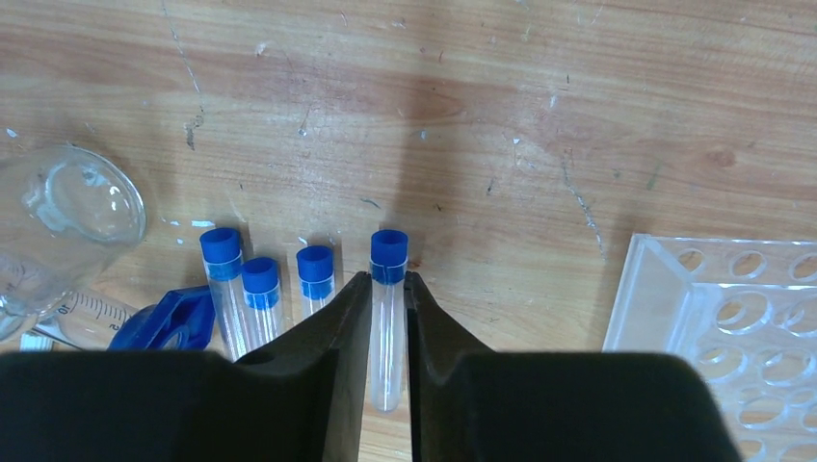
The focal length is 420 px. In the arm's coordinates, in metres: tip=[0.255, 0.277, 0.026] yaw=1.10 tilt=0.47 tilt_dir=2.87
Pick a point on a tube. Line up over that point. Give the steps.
Tube: at (389, 241)
Where the gripper would land: (388, 282)
Offset right in the image ~ 0.000 m
Offset up in the image ~ 0.017 m
Image right, in the arm's axes = (cos(yaw), sin(yaw)) = (cos(1.10), sin(1.10)) = (0.454, 0.891)
Image up, in the arm's axes = (-sin(yaw), cos(yaw)) = (-0.891, 0.454)
Move = offset right * image right + offset up * image up = 0.000 * (0.454, 0.891) + 0.017 * (-0.891, 0.454) = (-0.015, 0.008) m
New position = tip + move = (0.255, 0.277) + (-0.015, 0.008) = (0.240, 0.285) m
Distance to move = sqrt((-0.015)**2 + 0.008**2) = 0.017 m
Lined up before moving (within 0.02 m)? 0.017 < 0.02, so yes
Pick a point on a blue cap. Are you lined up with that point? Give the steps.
Blue cap: at (220, 241)
Where the gripper would land: (388, 282)
Offset right in the image ~ -0.059 m
Offset up in the image ~ 0.015 m
Image right, in the arm's axes = (cos(yaw), sin(yaw)) = (cos(1.10), sin(1.10)) = (0.454, 0.891)
Image up, in the arm's axes = (-sin(yaw), cos(yaw)) = (-0.891, 0.454)
Move = offset right * image right + offset up * image up = -0.059 * (0.454, 0.891) + 0.015 * (-0.891, 0.454) = (-0.040, -0.046) m
New position = tip + move = (0.255, 0.277) + (-0.040, -0.046) = (0.215, 0.231) m
Distance to move = sqrt((-0.040)**2 + (-0.046)**2) = 0.061 m
Lined up (within 0.02 m)? 0.061 >= 0.02, so no
